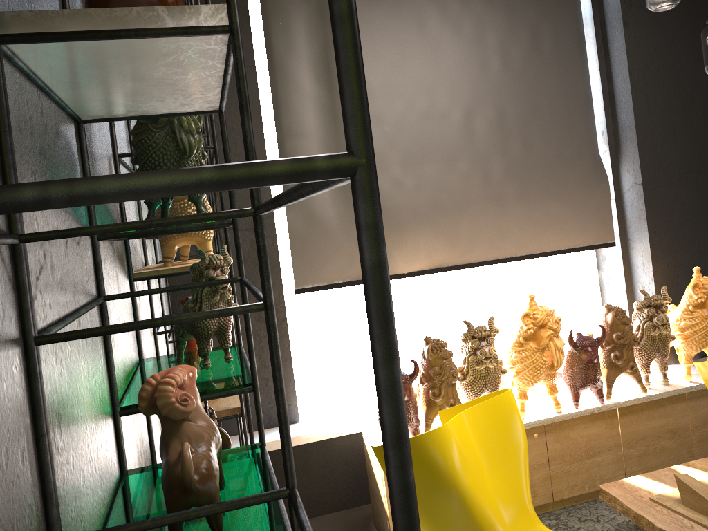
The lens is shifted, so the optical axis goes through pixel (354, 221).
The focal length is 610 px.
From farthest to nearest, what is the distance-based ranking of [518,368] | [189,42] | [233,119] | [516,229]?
1. [516,229]
2. [233,119]
3. [518,368]
4. [189,42]

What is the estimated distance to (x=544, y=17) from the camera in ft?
13.2

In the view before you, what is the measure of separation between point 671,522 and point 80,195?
9.66ft

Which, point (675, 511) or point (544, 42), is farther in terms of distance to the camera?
point (544, 42)

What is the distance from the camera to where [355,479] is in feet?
11.9

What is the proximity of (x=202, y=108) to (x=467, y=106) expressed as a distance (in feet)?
9.59

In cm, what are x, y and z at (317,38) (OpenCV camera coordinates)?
(-22, -109, 365)

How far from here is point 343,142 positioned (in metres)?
3.65

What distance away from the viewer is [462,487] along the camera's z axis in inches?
88.3

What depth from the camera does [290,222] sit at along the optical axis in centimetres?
356

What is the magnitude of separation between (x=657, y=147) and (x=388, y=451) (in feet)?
13.8

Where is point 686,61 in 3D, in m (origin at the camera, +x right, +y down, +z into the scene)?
(2.18, -1.05, 4.01)

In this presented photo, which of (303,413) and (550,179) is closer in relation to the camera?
(303,413)

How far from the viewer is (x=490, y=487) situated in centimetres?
238

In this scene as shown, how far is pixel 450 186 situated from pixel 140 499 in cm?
304

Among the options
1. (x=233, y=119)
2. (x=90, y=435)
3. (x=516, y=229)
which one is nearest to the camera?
(x=90, y=435)

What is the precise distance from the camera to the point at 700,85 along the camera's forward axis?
4.03m

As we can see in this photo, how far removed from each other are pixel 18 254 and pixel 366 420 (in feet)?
9.97

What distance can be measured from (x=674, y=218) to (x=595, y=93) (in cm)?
98

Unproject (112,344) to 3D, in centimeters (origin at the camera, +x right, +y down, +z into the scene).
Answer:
(-49, 25, 123)

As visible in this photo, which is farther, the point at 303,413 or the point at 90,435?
the point at 303,413

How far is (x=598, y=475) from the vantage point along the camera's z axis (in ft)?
10.9

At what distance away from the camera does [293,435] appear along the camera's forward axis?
336 cm
